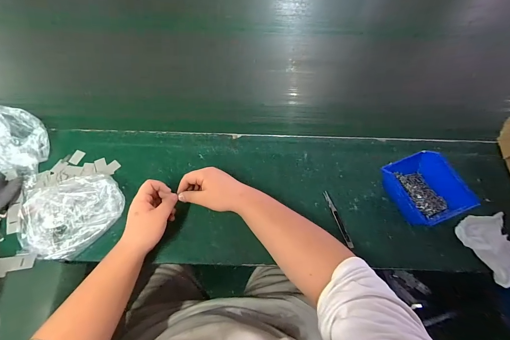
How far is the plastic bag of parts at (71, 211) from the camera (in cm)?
50.2
